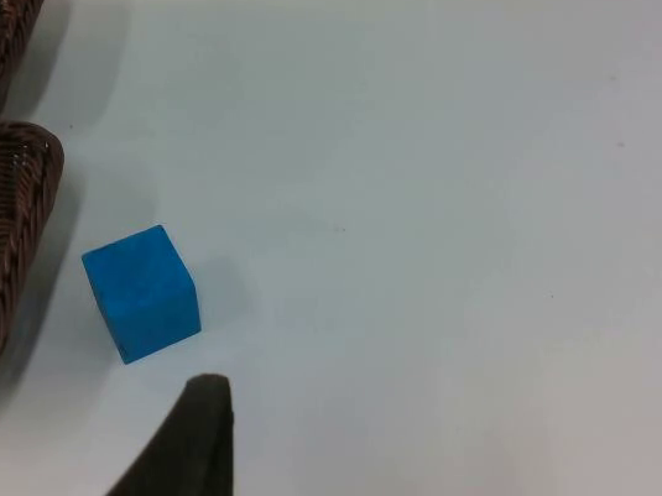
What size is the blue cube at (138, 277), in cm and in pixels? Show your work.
Actual span: about 6.8 cm
Edges: (121, 239), (169, 345)
Span in pixels = sqrt((169 - 121)^2 + (345 - 239)^2) = 116 px
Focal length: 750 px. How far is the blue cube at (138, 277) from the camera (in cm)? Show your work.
Distance from the camera = focal length * actual span / span in pixels = 750 * 6.8 / 116 = 44.0 cm
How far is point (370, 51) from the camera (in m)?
0.61
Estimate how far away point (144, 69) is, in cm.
60.3
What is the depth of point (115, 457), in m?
0.40
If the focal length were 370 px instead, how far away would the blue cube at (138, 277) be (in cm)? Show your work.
Distance from the camera = focal length * actual span / span in pixels = 370 * 6.8 / 116 = 21.7 cm
